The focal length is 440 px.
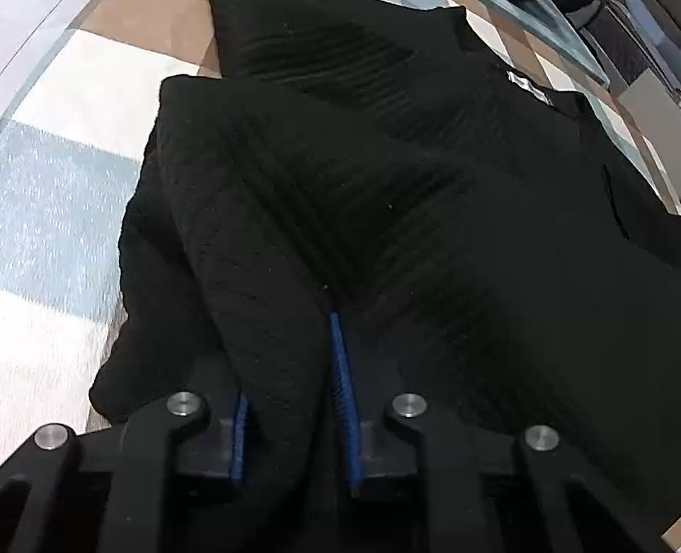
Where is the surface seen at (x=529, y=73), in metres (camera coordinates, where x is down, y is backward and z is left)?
(-0.223, -0.431, -0.224)

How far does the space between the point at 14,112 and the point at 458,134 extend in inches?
9.25

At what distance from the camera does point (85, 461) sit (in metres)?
0.064

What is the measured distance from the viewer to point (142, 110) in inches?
6.94

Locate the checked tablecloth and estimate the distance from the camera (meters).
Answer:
(27, 162), 0.139 meters

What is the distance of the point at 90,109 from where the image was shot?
163 mm

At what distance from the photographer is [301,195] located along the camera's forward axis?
5.89 inches

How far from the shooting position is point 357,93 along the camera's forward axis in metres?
0.218

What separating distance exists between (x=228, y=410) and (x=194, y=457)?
0.61 inches

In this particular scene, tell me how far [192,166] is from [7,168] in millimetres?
84

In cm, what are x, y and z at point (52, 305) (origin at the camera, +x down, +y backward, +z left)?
(1.3, -12.6, 9.8)

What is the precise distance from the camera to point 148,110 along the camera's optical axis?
0.178 m

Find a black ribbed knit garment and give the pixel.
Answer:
(381,190)

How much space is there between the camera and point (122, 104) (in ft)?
0.566

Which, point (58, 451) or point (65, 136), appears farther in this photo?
point (65, 136)

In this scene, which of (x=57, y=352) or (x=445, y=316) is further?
(x=445, y=316)

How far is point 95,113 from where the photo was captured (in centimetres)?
16.3

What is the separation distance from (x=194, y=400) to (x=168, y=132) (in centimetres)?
10.0

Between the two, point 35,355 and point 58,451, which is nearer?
point 58,451
